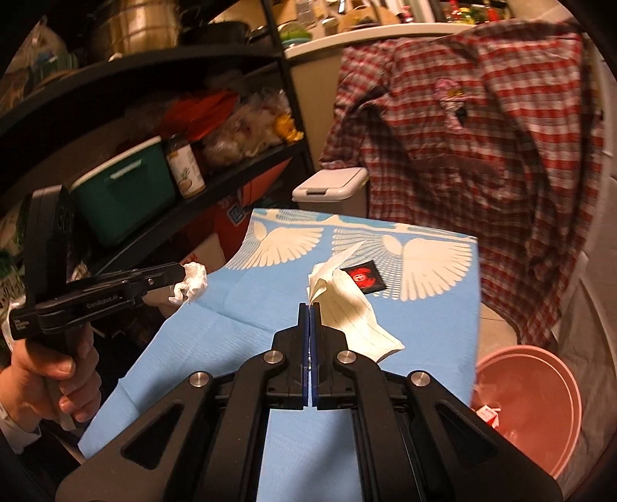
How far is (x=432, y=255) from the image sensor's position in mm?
374

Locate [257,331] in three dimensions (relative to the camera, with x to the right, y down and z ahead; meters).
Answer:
(-0.074, 0.112, 0.323)

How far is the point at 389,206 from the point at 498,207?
0.398 meters

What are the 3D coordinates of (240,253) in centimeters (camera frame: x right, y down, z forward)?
(-15.2, 0.1, 51.3)

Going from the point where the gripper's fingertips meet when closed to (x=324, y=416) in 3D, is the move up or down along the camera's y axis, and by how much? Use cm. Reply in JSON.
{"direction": "down", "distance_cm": 13.3}

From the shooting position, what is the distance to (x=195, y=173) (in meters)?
0.477

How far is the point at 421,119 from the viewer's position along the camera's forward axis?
1.756 ft

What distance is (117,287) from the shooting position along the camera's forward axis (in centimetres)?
12.2

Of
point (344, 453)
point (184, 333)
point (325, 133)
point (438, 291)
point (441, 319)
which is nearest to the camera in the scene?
point (344, 453)

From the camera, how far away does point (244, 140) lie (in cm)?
66.9

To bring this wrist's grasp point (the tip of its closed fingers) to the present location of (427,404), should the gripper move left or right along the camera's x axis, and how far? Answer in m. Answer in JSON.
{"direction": "right", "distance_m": 0.034}

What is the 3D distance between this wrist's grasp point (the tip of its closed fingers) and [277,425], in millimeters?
169

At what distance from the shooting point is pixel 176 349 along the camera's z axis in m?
0.317

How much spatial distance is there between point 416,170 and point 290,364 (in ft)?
2.493

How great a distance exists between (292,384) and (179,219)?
0.476m

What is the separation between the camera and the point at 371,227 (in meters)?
0.462

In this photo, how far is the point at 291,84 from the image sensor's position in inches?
27.06

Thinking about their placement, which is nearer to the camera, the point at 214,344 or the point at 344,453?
the point at 344,453

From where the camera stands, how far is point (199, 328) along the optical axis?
0.348 meters

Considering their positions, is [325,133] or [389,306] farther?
[325,133]

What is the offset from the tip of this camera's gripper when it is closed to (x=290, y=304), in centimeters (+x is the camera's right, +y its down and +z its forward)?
(-2.8, 4.2, 22.5)

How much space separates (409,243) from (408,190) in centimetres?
40.2

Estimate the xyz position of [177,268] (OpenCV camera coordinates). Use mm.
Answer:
(-121, 14, 197)

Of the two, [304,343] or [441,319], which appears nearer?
[304,343]

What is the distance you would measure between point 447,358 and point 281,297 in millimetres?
257

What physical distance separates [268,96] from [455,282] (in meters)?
0.850

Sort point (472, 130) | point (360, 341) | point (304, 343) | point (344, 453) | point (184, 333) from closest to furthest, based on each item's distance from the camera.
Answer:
point (304, 343) < point (360, 341) < point (344, 453) < point (184, 333) < point (472, 130)
